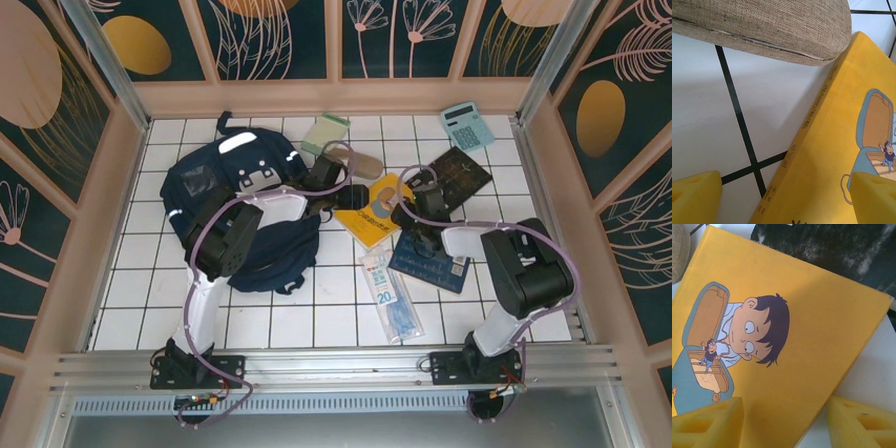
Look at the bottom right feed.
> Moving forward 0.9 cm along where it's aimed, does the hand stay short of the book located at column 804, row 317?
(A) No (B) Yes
(B) Yes
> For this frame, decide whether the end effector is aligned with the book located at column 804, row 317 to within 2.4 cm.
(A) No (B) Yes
(A) No
